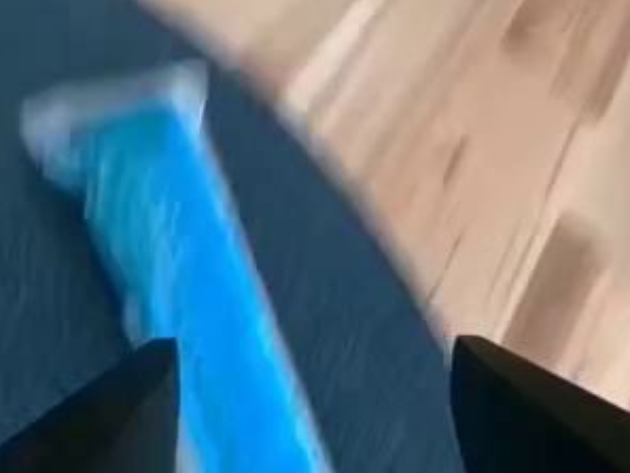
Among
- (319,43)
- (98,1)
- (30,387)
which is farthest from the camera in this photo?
(319,43)

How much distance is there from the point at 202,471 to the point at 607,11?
22.2 centimetres

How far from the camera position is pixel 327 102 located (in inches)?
7.67

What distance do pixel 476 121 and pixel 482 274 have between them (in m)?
0.049

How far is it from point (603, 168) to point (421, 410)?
0.364 ft

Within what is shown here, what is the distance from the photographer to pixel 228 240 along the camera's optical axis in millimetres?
145

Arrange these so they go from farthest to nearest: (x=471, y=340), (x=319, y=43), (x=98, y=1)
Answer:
(x=319, y=43)
(x=98, y=1)
(x=471, y=340)

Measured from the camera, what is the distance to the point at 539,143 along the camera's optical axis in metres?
0.226

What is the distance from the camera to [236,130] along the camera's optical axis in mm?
177

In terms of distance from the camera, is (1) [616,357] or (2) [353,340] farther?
(1) [616,357]

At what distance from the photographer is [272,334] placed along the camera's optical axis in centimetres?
16.4

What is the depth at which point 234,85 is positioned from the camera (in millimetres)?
182

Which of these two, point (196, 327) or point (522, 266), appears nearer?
point (196, 327)

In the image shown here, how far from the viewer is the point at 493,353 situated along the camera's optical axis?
0.100 m

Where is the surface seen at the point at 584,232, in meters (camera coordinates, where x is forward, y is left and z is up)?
(0.222, -0.082, 0.001)

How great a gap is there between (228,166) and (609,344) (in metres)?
0.126

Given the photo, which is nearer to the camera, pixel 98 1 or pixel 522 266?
pixel 98 1

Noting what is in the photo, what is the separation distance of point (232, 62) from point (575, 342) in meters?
0.126

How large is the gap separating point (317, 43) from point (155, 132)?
0.070 m

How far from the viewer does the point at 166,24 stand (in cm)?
17.8

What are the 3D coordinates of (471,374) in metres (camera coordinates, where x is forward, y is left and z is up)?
(0.097, -0.021, -0.019)

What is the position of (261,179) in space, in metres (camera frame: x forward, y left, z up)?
(0.176, 0.014, 0.015)

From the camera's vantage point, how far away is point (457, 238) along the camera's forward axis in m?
0.200
